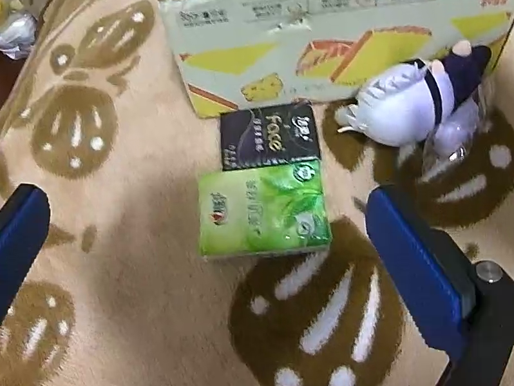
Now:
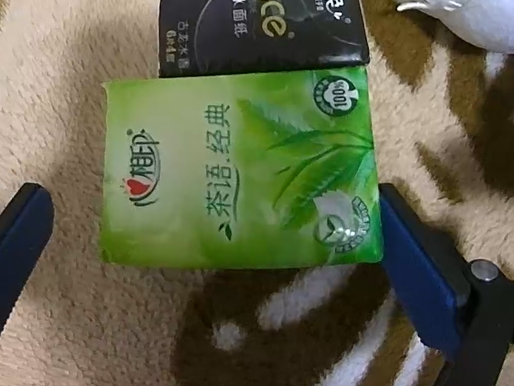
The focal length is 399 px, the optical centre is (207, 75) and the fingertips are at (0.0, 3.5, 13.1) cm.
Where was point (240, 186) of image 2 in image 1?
[263, 212]
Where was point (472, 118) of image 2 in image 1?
[390, 183]
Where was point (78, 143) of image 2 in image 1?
[175, 209]
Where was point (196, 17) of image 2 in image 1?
[238, 143]
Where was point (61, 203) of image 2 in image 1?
[164, 244]
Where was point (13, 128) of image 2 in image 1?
[131, 205]
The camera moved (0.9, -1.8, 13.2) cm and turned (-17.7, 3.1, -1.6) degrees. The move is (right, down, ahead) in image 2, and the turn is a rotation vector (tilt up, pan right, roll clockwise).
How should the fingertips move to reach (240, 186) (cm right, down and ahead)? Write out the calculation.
In image 1: (263, 212)
Lens distortion: too large to triangulate
Depth ≈ 9.3 cm
Right of the camera = (x − centre x) × depth ÷ focal length = (240 − 207) × 9.3 ÷ 399 = 0.8 cm
Down from the camera = (y − centre y) × depth ÷ focal length = (186 − 75) × 9.3 ÷ 399 = 2.6 cm
Offset = (right, down, depth) − fingertips = (0.8, 2.6, 9.3) − (0.0, 3.5, 13.1) = (0.8, -0.9, -3.8) cm
Would closing now pinch that exact spot? maybe
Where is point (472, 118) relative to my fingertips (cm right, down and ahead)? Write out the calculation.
In image 1: (390, 183)
Lens distortion: too large to triangulate
Depth ≈ 12.1 cm
Right of the camera ≈ 9.6 cm
Down from the camera ≈ 1.6 cm
Offset = (right, down, depth) − fingertips = (9.6, 1.6, 12.1) − (0.0, 3.5, 13.1) = (9.6, -1.9, -1.0) cm
Would closing now pinch that exact spot? no
